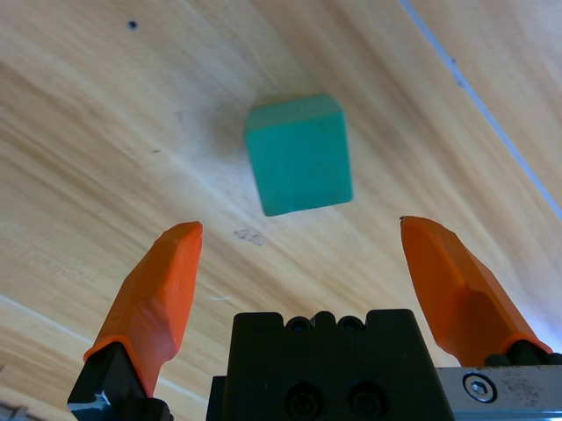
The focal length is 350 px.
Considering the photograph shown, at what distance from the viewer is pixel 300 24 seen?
154 mm

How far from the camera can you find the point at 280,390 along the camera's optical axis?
0.063 meters

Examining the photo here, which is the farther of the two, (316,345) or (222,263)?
(222,263)

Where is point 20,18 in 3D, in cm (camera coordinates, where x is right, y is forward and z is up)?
(-11.4, 15.0, 8.5)

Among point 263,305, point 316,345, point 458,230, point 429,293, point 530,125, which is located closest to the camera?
point 316,345

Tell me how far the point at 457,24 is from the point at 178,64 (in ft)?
0.423

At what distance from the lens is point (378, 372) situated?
0.066m

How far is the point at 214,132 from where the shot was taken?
176 millimetres

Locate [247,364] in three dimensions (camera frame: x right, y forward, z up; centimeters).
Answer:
(-0.7, 6.8, -3.0)

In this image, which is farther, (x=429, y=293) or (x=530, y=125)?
(x=530, y=125)

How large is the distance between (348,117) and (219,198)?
0.082m

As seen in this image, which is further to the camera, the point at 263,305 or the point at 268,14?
the point at 263,305

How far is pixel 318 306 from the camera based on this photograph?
237 mm

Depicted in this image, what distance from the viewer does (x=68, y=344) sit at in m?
0.249

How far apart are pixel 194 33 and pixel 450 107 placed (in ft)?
0.423

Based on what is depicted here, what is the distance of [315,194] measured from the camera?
0.150m

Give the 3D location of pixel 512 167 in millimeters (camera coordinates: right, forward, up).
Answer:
(129, 190, 26)

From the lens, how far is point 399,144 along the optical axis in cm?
18.2

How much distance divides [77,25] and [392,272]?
0.215 m

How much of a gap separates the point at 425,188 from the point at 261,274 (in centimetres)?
11.2

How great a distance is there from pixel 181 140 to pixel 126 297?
0.104m

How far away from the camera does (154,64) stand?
0.160 metres

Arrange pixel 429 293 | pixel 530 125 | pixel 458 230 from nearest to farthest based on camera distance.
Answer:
pixel 429 293
pixel 530 125
pixel 458 230
